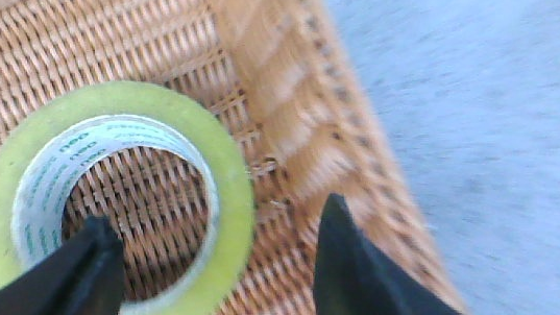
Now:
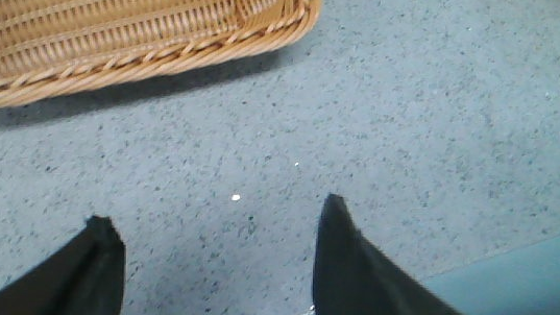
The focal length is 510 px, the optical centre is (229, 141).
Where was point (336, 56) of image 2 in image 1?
out of view
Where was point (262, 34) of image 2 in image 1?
out of view
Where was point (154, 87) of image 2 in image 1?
out of view
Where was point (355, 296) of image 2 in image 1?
on the gripper
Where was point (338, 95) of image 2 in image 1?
out of view
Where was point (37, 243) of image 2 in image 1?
out of view
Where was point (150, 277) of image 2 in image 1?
out of view
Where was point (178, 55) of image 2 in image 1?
out of view
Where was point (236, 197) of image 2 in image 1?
out of view
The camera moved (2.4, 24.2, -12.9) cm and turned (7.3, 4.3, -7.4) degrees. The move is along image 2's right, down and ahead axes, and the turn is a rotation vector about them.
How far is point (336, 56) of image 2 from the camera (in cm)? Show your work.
In image 1: out of view, so can't triangulate
Depth by eye ≈ 35.6 cm
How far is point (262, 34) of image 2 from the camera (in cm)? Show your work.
In image 1: out of view, so can't triangulate
Depth by eye ≈ 28.5 cm
